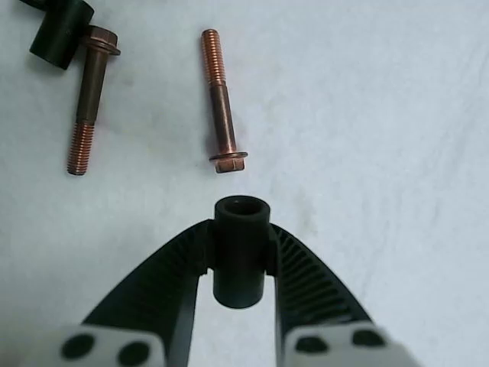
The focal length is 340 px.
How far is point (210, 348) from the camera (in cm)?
19.9
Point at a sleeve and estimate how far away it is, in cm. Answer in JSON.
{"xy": [241, 267], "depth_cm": 12.9}
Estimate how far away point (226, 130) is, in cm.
18.1
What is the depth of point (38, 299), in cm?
18.9
